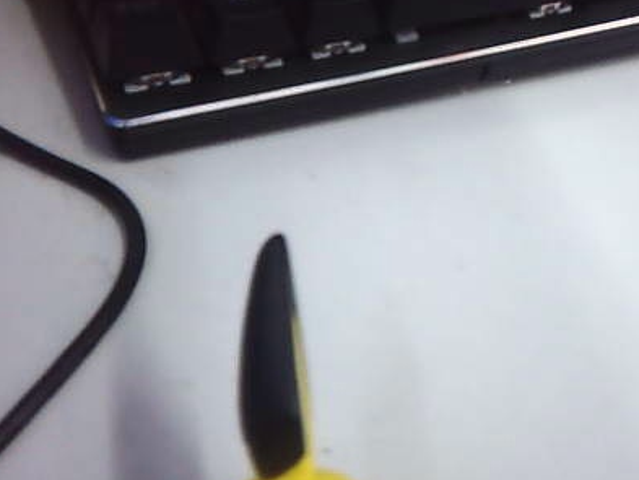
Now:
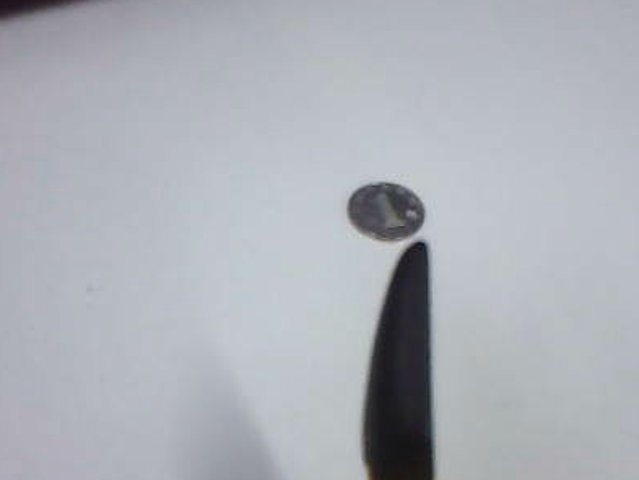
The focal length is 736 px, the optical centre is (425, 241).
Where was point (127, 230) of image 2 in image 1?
out of view
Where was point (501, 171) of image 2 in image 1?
out of view
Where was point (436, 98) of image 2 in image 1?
out of view
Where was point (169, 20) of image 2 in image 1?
out of view
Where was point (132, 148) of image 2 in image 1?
out of view
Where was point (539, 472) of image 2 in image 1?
out of view
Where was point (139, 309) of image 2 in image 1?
out of view
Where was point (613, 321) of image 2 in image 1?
out of view
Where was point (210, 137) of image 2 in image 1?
out of view
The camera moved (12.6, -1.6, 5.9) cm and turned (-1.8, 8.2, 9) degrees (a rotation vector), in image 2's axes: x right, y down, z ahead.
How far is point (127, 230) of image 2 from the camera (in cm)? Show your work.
In image 1: out of view, so can't triangulate
Depth ≈ 15.8 cm
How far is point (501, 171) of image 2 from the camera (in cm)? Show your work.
In image 1: out of view, so can't triangulate
Depth ≈ 19.3 cm
